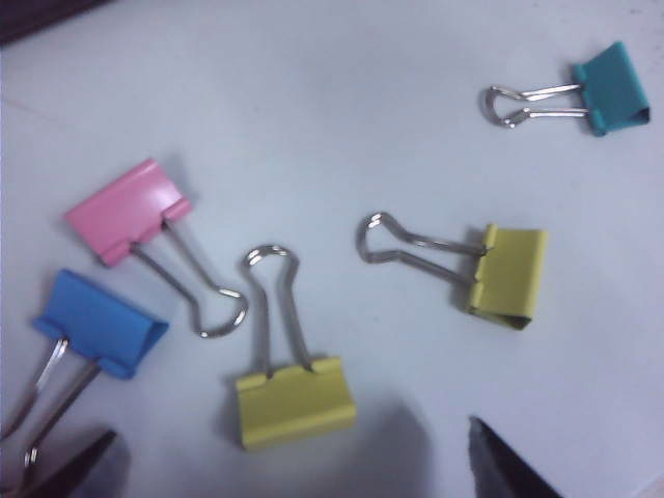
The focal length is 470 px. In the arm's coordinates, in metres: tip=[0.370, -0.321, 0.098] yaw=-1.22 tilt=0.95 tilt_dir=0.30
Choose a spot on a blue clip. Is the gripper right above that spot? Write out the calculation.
Blue clip: at (99, 323)
Where the gripper would land: (294, 442)
Error right in the image ≈ -0.046 m
Error up in the image ≈ 0.024 m
Image right, in the arm's axes = (cos(yaw), sin(yaw)) = (cos(-1.22), sin(-1.22)) = (0.344, -0.939)
Image up, in the arm's axes = (-sin(yaw), cos(yaw)) = (0.939, 0.344)
Move = error right × image right + error up × image up = -0.046 × (0.344, -0.939) + 0.024 × (0.939, 0.344) = (0.007, 0.051) m
Goal = tip + move = (0.370, -0.321) + (0.007, 0.051) = (0.377, -0.270) m
Length of the move = √(0.007² + 0.051²) = 0.051 m
Lined up (within 0.02 m)? 0.051 ≥ 0.02, so no
